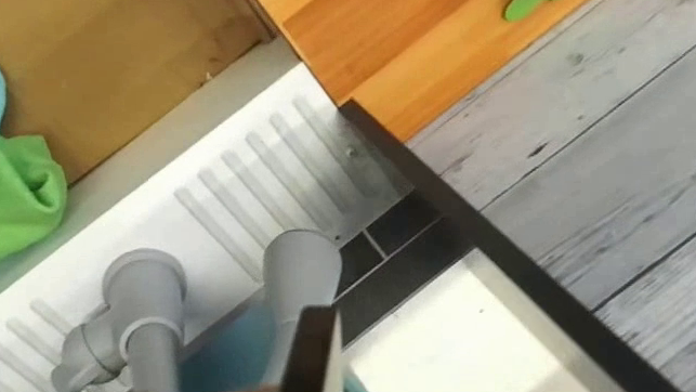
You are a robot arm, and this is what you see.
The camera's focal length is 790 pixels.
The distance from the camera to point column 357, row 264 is 498 millimetres.
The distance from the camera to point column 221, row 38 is 562 millimetres.
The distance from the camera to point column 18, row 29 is 522 millimetres.
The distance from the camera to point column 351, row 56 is 486 millimetres.
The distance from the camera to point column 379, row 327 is 443 millimetres.
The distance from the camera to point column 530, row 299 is 283 millimetres.
